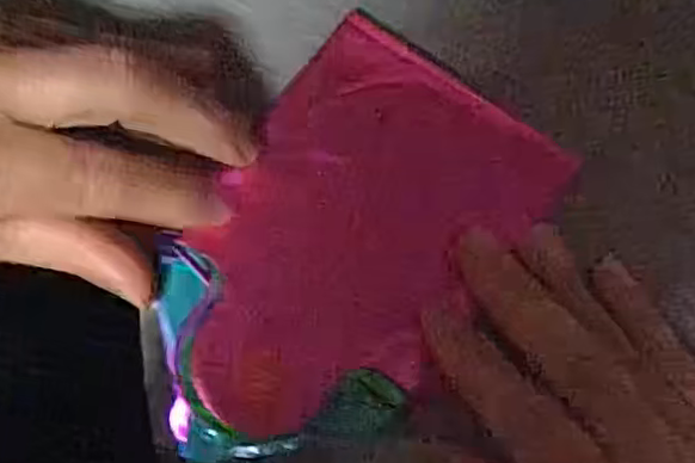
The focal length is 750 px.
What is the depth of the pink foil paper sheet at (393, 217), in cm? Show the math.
Edge pixels: (465, 84), (216, 418)
Physical size ≈ 13.0 cm
Size in the image = √((465 − 216)² + (418 − 84)²) = 417 px
Depth = focal length × physical size ÷ size in the image = 750 × 13.0 ÷ 417 = 23.4 cm
